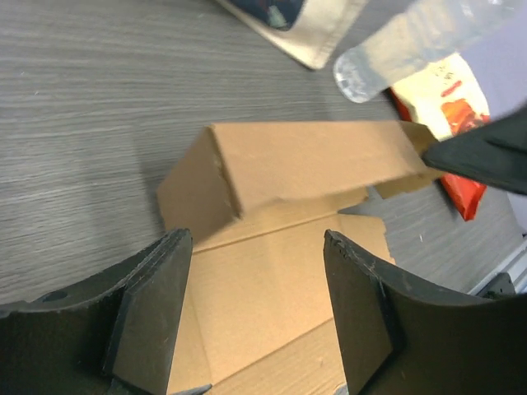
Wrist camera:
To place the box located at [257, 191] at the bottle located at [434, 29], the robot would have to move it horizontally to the right in the image.
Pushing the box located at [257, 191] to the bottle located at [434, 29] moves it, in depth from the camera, farther
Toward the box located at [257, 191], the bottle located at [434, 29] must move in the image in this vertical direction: down.
